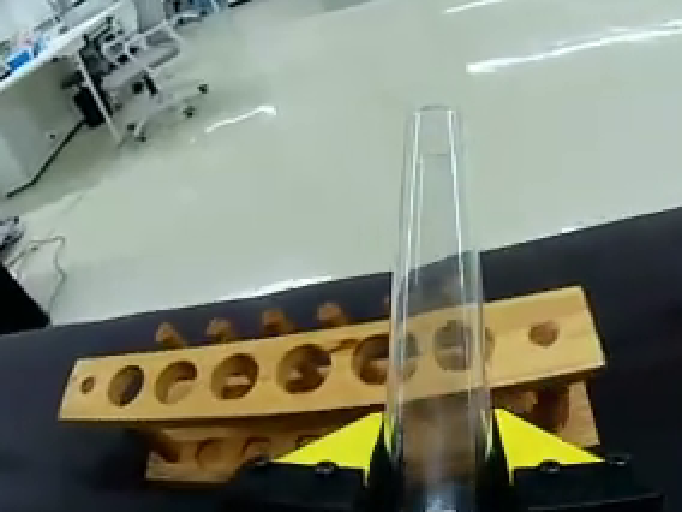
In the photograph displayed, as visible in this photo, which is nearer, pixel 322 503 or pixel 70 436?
pixel 322 503

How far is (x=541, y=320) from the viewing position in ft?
0.534

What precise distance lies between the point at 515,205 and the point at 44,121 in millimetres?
3429

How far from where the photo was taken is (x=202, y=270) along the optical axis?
1.748 m

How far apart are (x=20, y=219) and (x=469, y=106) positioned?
8.875 ft

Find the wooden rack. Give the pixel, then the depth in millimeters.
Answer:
(330, 371), 187 millimeters

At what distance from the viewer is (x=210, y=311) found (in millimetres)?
355

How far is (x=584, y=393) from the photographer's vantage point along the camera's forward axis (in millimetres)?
207

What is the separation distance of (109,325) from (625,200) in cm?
143.1

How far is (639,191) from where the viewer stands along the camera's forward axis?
135.1 cm

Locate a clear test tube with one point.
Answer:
[431, 299]

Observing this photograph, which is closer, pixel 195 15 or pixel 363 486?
pixel 363 486

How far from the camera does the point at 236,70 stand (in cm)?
315.4

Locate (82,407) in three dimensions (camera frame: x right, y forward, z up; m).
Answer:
(-0.124, 0.209, -0.069)

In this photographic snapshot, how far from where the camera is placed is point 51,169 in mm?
3161

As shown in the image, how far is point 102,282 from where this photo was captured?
6.273ft

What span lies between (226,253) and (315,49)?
1765 millimetres

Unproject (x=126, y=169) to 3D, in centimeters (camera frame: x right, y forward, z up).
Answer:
(-120.9, 261.4, 45.2)

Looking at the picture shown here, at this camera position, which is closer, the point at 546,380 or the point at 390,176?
the point at 546,380
